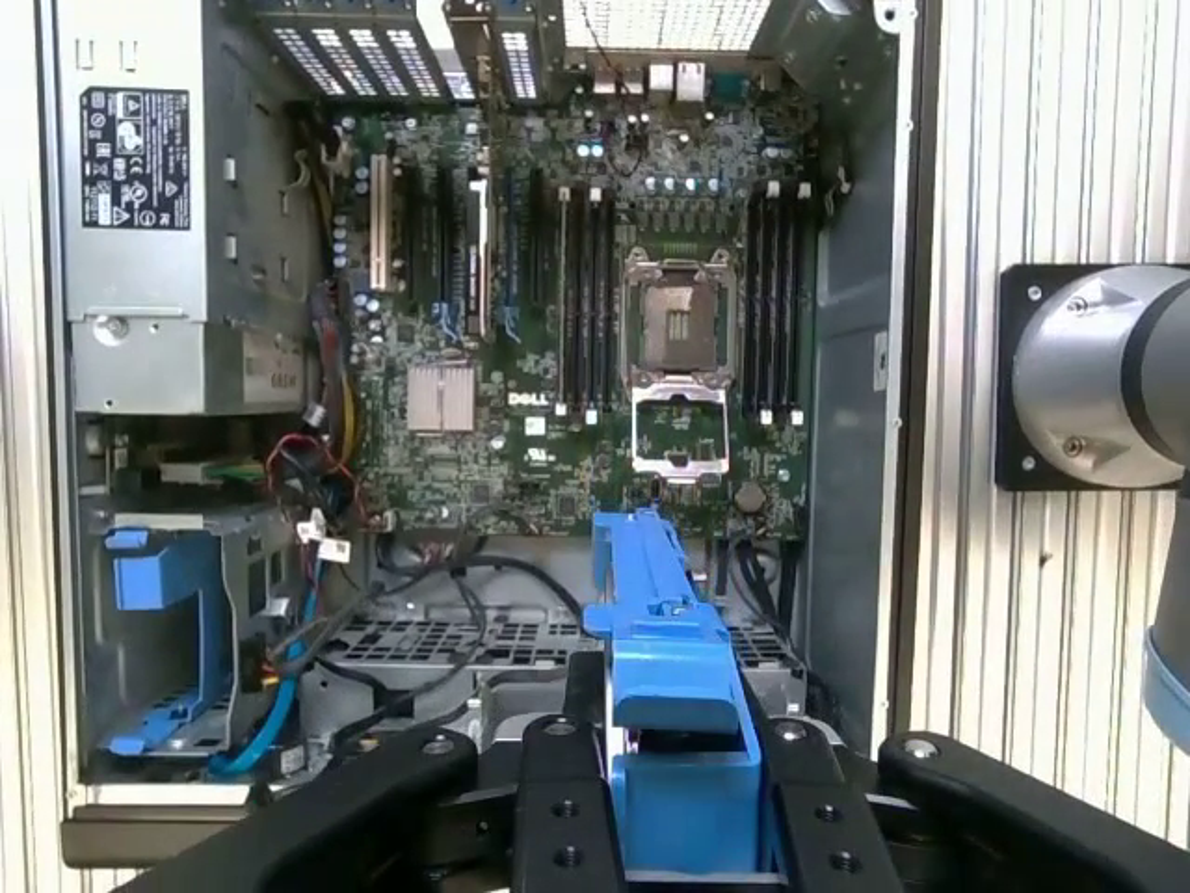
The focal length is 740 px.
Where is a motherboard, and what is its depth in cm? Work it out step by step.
Location: (581, 287)
Edges: (349, 310), (813, 314)
Size in pixels = √((813 − 349)² + (314 − 310)²) = 464 px
Physical size ≈ 31.2 cm
Distance = focal length × physical size / size in pixels = 740 × 31.2 / 464 = 49.8 cm
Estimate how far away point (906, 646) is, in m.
0.36
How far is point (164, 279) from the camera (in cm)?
34.9
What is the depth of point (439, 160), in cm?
49.2
